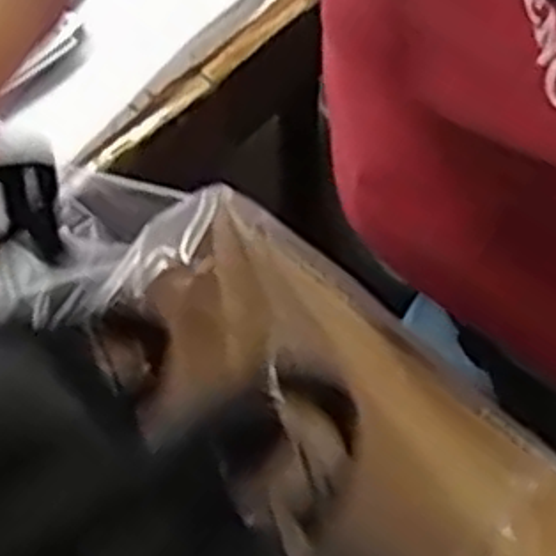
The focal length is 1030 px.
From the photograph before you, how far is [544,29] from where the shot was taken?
282 mm

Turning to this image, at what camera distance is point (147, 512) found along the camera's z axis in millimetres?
191

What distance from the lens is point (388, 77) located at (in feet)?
1.29

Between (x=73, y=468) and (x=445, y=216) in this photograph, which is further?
(x=445, y=216)

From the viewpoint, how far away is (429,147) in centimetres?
38.7

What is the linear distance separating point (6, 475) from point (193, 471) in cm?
4.1

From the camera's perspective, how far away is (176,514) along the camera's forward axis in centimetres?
19.5

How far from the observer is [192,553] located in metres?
0.19

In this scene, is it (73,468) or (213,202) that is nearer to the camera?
(73,468)

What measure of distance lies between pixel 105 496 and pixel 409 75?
23.2 cm

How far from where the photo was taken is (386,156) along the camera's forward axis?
414 mm

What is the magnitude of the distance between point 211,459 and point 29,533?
0.147ft

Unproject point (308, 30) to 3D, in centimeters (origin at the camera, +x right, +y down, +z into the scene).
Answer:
(2.1, -17.0, 69.4)

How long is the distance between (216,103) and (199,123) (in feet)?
0.06

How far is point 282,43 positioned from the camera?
0.68m

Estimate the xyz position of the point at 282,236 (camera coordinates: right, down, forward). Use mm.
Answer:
(1, -16, 393)

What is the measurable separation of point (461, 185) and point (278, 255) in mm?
73

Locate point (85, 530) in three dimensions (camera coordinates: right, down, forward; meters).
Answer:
(-0.033, 0.043, 0.182)

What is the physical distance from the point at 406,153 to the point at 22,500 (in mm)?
258

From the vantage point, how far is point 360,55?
40.8 centimetres
